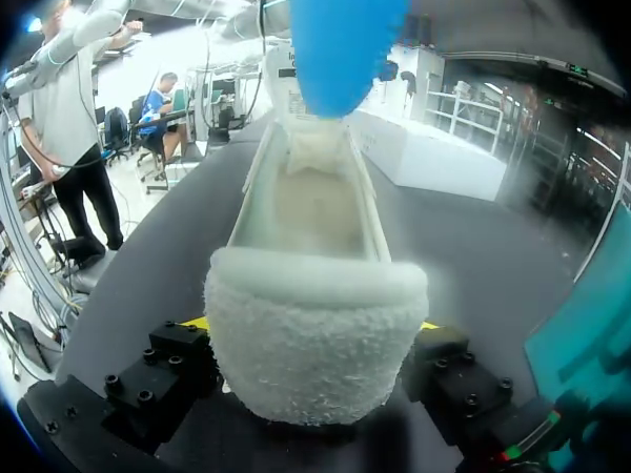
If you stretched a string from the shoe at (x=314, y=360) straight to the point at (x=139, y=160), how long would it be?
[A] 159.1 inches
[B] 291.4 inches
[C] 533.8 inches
A
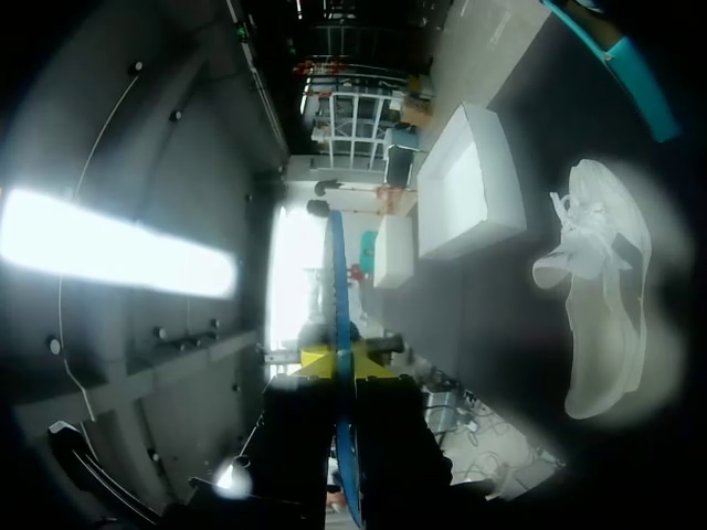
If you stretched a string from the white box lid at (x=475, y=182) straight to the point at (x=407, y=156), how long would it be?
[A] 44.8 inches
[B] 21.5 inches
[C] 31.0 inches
A
